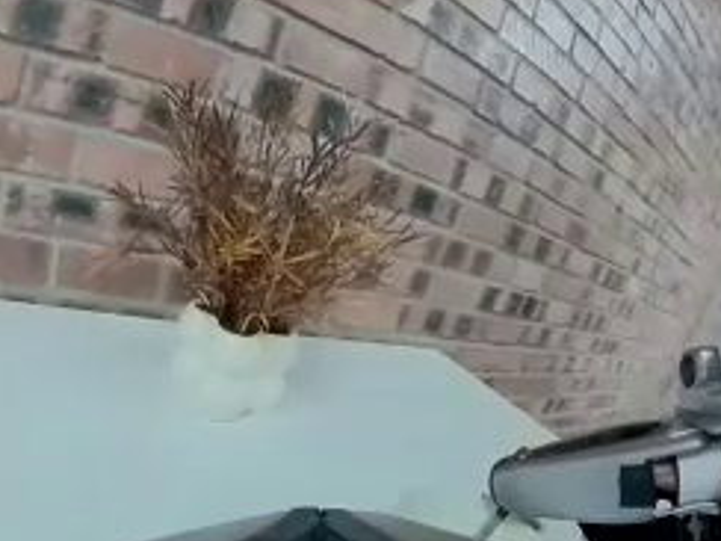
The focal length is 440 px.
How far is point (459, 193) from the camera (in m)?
0.655
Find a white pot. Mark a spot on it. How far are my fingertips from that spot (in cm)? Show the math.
Where the fingertips would meet: pixel (339, 509), depth: about 11.0 cm
White pot: pixel (229, 379), depth: about 35.5 cm
Ahead = object depth - fingertip depth = 35.5 - 11.0 = 24.5 cm
Right of the fingertips: about -7.2 cm
Down from the fingertips: about 0.8 cm
Total distance = sqrt(ahead^2 + right^2 + down^2) = sqrt(24.5^2 + (-7.2)^2 + 0.8^2) = 25.5 cm
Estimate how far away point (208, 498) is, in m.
0.282
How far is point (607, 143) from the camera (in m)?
0.786
